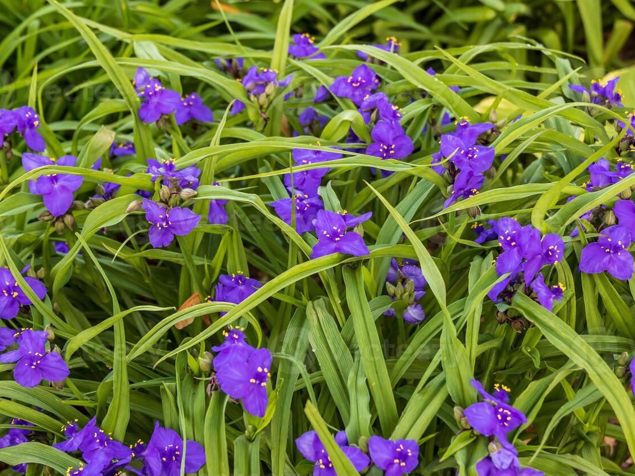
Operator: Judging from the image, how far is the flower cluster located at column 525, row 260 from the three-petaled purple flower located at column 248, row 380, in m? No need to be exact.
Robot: 0.21
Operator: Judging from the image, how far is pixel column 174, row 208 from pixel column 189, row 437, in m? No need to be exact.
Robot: 0.17
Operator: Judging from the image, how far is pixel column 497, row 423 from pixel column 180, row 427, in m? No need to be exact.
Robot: 0.23
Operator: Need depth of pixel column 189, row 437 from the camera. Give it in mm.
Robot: 685
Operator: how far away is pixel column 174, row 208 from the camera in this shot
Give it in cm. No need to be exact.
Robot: 71
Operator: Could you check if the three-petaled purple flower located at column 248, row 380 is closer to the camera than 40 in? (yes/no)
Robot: Yes
